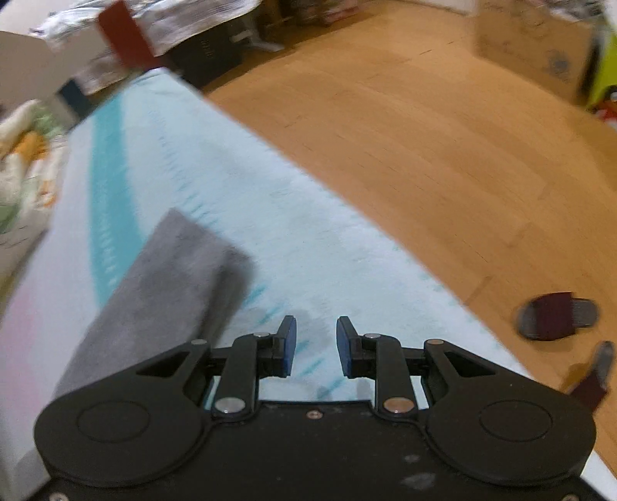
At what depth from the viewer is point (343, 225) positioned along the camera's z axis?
10.08 inches

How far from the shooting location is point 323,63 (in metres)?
1.30

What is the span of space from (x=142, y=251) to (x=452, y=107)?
4.147 ft

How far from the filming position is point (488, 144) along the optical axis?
2.986 feet

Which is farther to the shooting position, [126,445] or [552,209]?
[552,209]

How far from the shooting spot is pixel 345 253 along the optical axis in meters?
0.24

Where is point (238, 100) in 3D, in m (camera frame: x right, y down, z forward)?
(-0.418, -0.868, 1.276)

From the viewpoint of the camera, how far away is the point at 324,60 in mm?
1314

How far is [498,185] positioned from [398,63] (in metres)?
0.92

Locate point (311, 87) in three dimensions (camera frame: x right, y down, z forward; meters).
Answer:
(-0.033, -0.876, 1.205)

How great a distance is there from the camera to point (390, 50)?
1.31 m

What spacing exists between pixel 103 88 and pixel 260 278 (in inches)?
42.47

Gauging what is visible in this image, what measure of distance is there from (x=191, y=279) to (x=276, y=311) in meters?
0.09

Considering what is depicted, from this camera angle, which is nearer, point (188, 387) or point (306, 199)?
point (188, 387)

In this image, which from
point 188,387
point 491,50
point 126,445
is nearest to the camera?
point 126,445

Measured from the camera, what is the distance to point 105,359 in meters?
0.24

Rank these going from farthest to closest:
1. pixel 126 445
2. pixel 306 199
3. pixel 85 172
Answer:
pixel 85 172
pixel 306 199
pixel 126 445

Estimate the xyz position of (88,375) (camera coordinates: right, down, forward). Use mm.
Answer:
(-266, 126, 233)

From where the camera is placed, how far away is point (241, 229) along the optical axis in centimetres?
27.5

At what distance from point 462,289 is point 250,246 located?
2.207 feet

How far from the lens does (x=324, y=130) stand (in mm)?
1056

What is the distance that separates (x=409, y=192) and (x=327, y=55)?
111.6 cm

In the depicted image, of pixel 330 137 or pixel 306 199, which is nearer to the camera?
pixel 306 199
